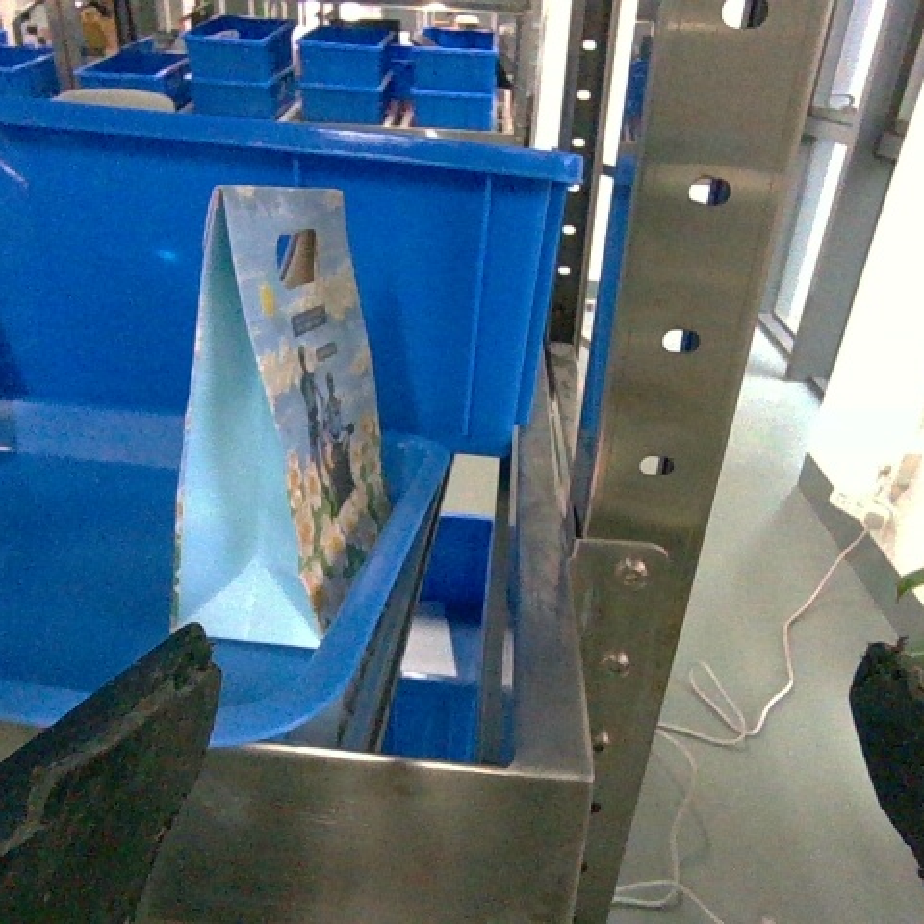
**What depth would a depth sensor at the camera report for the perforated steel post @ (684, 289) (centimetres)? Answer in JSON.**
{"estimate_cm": 25.7}

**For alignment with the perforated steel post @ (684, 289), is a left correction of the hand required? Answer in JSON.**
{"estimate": false}

